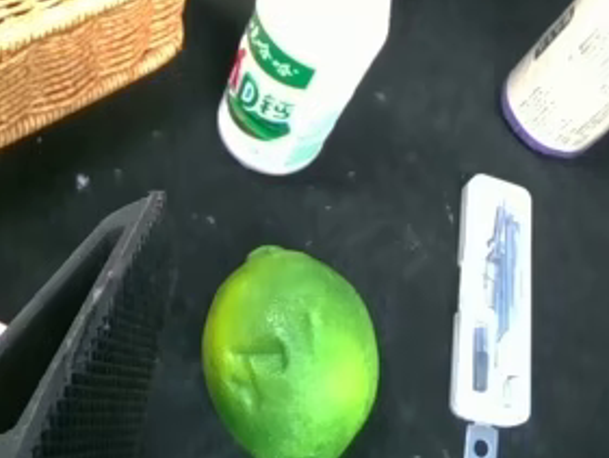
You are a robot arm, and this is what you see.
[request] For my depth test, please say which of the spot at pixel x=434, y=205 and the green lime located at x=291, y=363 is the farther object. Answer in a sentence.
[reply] Seen from the camera, of the spot at pixel x=434, y=205 and the green lime located at x=291, y=363 the further one is the spot at pixel x=434, y=205.
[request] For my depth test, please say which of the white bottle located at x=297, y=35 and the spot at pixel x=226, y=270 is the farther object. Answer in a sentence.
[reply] Seen from the camera, of the white bottle located at x=297, y=35 and the spot at pixel x=226, y=270 the further one is the spot at pixel x=226, y=270.
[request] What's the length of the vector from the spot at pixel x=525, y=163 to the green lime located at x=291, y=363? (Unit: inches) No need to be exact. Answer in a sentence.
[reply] A straight line from the spot at pixel x=525, y=163 to the green lime located at x=291, y=363 would be 8 inches long.
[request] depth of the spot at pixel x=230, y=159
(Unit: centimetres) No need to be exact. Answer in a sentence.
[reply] The spot at pixel x=230, y=159 sits 34 centimetres from the camera.
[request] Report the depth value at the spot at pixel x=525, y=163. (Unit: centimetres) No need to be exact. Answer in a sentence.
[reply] The distance between the lens and the spot at pixel x=525, y=163 is 39 centimetres.
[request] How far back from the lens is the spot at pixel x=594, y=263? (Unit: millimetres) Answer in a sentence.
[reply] The camera is separated from the spot at pixel x=594, y=263 by 375 millimetres.
